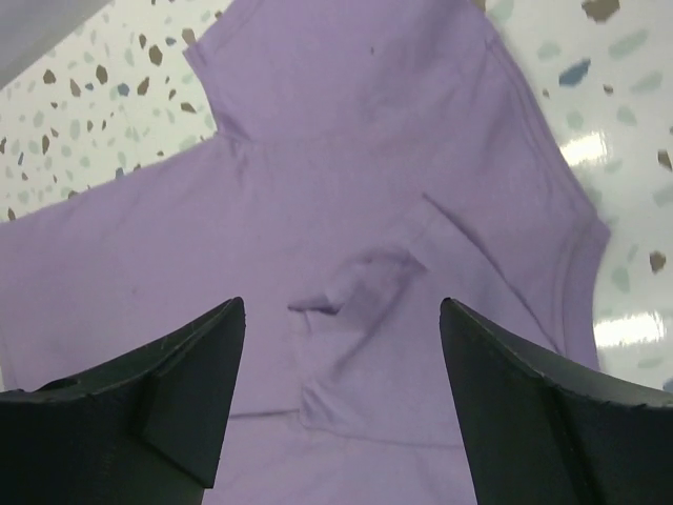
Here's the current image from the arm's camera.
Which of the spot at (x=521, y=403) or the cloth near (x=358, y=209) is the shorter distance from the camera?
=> the spot at (x=521, y=403)
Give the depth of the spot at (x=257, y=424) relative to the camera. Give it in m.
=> 0.375 meters
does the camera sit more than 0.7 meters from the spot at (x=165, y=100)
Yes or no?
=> no
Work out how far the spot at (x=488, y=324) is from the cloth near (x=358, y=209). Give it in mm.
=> 213 millimeters
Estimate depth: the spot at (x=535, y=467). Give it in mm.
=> 76 millimeters
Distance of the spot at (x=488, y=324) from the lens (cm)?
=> 11.5 centimeters
